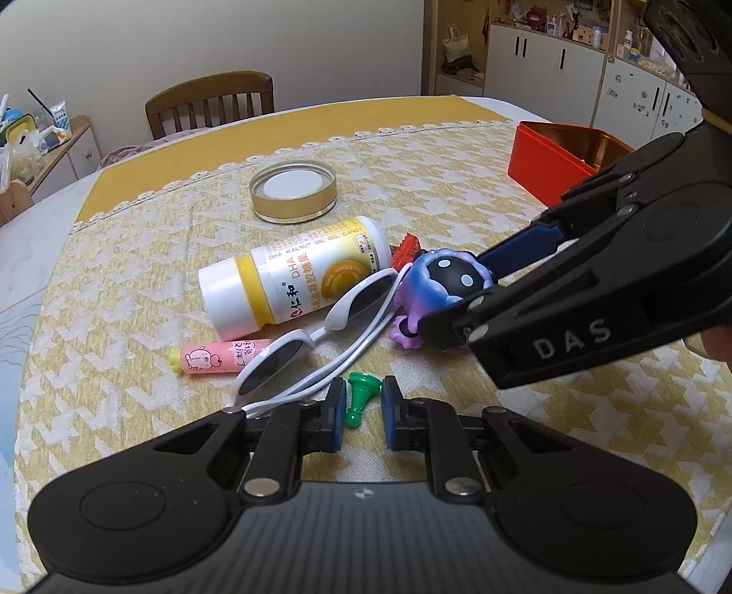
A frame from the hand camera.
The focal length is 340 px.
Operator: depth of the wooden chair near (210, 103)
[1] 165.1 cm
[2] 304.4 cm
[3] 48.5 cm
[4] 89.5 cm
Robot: [4]
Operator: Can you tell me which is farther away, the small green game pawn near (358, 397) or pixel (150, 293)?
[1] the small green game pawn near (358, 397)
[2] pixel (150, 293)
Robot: [2]
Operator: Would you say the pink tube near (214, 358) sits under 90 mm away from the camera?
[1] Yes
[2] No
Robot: [2]
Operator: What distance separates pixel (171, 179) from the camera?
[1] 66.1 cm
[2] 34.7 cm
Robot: [2]
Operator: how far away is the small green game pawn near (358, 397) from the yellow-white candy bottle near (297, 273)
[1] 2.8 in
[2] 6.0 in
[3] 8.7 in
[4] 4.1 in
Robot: [1]
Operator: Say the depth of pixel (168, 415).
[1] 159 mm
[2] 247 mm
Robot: [1]
